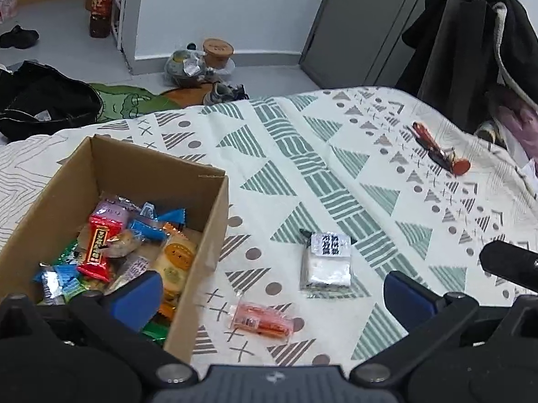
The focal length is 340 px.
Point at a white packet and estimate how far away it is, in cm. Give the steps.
Position in the image: (325, 262)
Edge pixels: (324, 290), (328, 231)
Span in pixels = sqrt((328 - 324)^2 + (290 - 231)^2) = 59 px
Real span ≈ 6.7 cm
Depth = focal length * real span / span in pixels = 340 * 6.7 / 59 = 38.6 cm
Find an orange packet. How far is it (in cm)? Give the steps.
Position in the image: (262, 316)
Edge pixels: (234, 314), (293, 328)
Span in pixels = sqrt((293 - 234)^2 + (328 - 314)^2) = 61 px
Real span ≈ 5.7 cm
Depth = focal length * real span / span in pixels = 340 * 5.7 / 61 = 31.8 cm
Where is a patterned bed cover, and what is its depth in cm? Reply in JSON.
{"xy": [323, 143], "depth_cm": 53.8}
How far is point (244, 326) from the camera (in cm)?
30.0
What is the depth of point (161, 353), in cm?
6.5
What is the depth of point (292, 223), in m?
0.416
